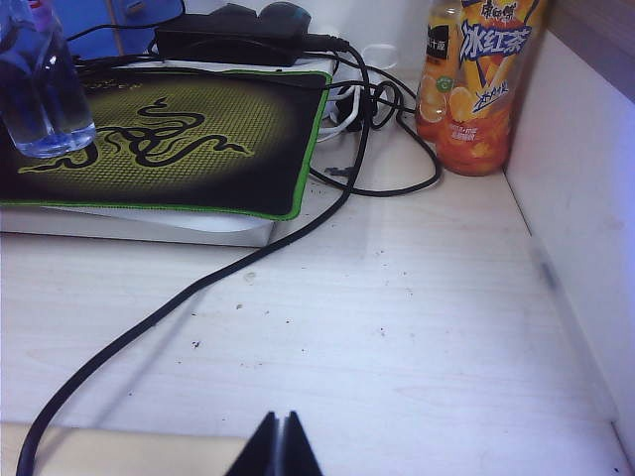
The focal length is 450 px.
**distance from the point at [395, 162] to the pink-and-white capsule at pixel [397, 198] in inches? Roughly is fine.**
not in frame

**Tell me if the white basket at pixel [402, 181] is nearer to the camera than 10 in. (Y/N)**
not in this picture

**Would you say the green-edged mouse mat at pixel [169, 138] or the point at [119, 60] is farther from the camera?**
point at [119, 60]

